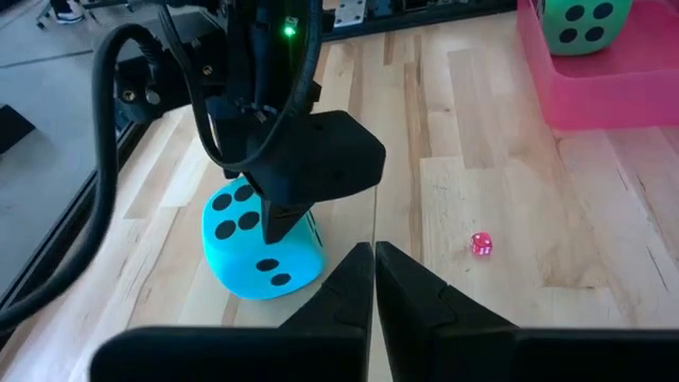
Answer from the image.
1. From the camera's view, which side of the green die at pixel (584, 22), left or right, is nearer to the gripper?
Left
2. Measured horizontally, which side edge of the photo is a shorter distance from the pink tray at pixel (609, 89): right or left?
Right
